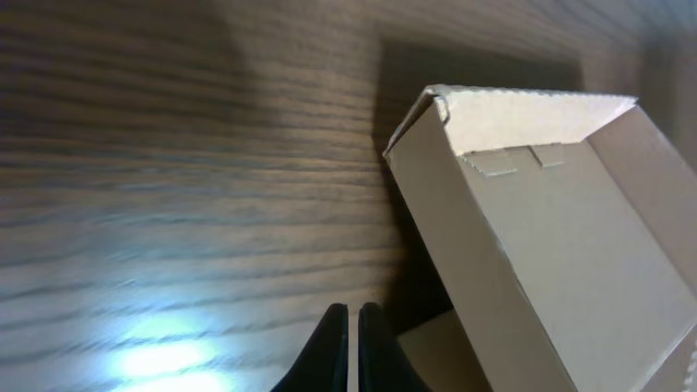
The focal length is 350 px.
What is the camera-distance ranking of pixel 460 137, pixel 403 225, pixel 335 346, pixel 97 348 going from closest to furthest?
pixel 335 346 → pixel 97 348 → pixel 460 137 → pixel 403 225

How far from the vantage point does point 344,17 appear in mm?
155

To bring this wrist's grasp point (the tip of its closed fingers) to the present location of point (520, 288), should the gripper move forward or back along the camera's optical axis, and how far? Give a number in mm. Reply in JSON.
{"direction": "forward", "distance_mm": 30}

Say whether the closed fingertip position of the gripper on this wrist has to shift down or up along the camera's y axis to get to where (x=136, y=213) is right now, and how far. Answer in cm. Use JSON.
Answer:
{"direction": "up", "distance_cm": 2.8}

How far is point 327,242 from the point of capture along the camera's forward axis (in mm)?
172

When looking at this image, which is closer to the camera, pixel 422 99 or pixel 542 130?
pixel 422 99

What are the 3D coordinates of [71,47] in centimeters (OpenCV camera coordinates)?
(-8.4, -4.5, 10.5)

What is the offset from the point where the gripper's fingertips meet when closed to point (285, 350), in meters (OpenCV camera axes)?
(-0.031, 0.040, 0.074)

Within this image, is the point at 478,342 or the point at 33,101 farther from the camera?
the point at 478,342

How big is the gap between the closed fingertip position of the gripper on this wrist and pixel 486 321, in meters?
0.071

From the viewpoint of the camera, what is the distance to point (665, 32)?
15.01 inches

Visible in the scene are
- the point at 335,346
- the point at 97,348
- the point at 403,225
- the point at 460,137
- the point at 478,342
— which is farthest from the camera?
the point at 403,225

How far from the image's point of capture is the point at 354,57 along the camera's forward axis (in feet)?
0.530

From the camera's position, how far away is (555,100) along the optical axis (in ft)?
0.607

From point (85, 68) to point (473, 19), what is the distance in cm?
19.0

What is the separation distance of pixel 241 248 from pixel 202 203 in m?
0.026

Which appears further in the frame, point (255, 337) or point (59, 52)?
point (255, 337)

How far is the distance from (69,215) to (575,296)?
0.215m

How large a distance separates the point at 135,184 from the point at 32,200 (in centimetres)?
2.7

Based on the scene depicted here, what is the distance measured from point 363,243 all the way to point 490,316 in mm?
72

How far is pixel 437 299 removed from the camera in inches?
9.12

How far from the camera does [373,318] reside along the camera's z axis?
81mm

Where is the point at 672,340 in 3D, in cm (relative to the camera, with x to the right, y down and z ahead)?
(17.7, 8.0, 19.4)

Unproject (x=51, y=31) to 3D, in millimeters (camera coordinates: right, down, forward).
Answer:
(-87, -48, 102)

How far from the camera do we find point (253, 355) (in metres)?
0.160

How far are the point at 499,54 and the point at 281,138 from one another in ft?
0.515

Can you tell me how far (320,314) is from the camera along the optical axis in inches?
7.01
